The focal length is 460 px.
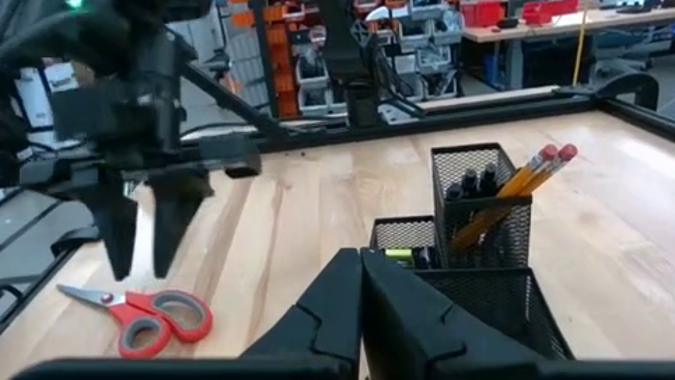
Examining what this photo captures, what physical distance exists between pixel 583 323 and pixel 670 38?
161.88 inches

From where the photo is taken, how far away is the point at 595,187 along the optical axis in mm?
486

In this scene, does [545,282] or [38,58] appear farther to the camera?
[545,282]

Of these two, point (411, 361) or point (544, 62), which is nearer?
point (411, 361)

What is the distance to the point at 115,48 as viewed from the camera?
0.332 m

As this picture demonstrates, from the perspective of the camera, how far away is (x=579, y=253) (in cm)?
38.6

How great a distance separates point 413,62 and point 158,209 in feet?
6.380

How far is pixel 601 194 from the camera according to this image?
473 millimetres

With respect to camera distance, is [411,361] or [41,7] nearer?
[411,361]

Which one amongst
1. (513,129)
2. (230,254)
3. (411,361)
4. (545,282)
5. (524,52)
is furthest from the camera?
(524,52)

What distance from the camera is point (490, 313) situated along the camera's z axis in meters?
0.302

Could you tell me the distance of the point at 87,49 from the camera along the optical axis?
317 millimetres

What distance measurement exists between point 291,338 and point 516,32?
2.273 metres

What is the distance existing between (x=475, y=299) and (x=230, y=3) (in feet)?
7.663

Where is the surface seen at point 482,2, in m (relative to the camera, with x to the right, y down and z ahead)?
(0.700, -0.912, 2.225)

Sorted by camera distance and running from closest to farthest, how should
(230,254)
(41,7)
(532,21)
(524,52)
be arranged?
(41,7)
(230,254)
(532,21)
(524,52)

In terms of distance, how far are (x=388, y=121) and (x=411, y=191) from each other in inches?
8.68

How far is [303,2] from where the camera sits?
2079mm

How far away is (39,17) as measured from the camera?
0.930 feet

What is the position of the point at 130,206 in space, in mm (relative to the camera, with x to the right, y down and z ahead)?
(-167, 14, 356)

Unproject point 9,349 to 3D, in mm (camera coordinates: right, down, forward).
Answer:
(-264, 128, 347)

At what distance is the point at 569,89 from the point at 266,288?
62.6 cm

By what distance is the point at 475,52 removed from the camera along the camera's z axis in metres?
2.534
